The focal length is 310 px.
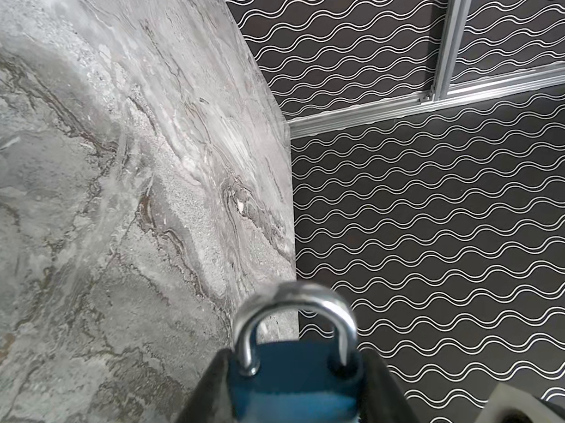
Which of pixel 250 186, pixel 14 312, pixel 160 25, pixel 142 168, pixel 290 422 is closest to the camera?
pixel 290 422

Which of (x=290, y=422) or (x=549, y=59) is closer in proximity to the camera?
(x=290, y=422)

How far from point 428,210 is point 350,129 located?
29.2 cm

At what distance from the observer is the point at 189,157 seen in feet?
1.129

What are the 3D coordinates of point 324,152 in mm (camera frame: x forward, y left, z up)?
(841, -117, 155)

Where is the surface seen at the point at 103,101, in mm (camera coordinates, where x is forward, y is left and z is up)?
(240, 135, 79)

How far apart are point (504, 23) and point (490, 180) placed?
30.4 centimetres

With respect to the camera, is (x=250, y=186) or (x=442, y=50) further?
(x=442, y=50)

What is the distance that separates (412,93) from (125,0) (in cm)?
69.2

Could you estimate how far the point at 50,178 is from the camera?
0.645ft

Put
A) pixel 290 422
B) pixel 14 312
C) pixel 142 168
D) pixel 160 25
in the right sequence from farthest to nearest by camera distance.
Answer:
pixel 160 25, pixel 142 168, pixel 14 312, pixel 290 422

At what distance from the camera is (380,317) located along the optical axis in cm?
66.7

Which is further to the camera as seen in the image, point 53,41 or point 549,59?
point 549,59

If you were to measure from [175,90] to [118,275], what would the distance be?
0.617 ft

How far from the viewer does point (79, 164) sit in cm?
21.6

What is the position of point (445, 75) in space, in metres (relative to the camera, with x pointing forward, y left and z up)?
(0.668, -0.372, 0.291)

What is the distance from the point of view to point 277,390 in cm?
8.1

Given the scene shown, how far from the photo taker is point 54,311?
0.632 ft

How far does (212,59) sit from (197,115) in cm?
10.6

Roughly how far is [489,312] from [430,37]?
0.538 m

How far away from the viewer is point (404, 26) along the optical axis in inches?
23.28

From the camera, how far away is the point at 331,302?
0.247 feet

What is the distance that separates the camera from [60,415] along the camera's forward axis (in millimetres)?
191
